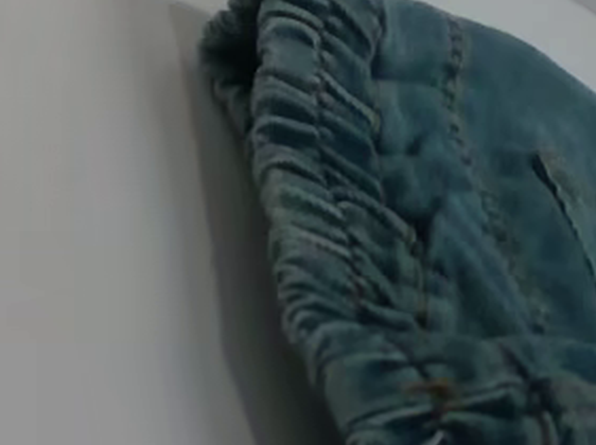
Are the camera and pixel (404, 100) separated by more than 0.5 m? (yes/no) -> no
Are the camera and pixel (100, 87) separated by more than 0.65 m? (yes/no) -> no
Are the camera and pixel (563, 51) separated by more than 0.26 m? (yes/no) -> yes
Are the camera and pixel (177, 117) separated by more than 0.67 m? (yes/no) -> no
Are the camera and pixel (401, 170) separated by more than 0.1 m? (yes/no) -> yes
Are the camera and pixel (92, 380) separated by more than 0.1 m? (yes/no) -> yes
